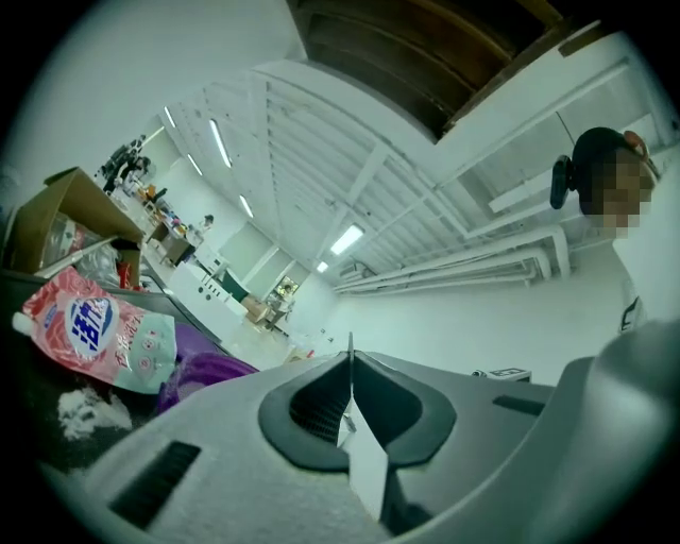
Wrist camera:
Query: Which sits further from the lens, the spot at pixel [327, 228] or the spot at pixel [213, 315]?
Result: The spot at pixel [327, 228]
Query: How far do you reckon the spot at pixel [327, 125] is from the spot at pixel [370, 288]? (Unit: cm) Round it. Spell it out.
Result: Three hundred twenty centimetres
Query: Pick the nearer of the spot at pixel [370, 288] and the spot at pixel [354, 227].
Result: The spot at pixel [354, 227]
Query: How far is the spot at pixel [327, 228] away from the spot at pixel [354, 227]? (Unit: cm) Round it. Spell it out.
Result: One hundred forty-one centimetres
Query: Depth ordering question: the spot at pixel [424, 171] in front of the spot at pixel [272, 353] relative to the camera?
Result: Yes
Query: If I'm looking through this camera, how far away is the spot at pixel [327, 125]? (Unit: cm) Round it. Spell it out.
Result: One hundred thirty-four centimetres
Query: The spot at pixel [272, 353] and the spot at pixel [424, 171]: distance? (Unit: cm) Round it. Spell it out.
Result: Four hundred nineteen centimetres
